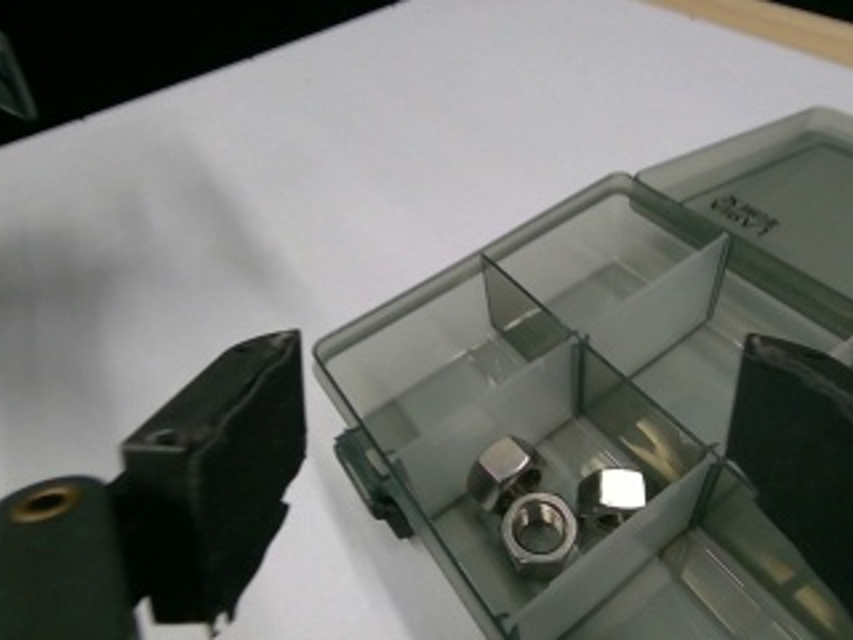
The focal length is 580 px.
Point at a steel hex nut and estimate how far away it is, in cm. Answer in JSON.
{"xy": [505, 468], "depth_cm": 16.6}
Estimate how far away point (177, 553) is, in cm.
6.2
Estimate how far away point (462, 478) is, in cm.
17.5
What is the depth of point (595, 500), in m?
0.162
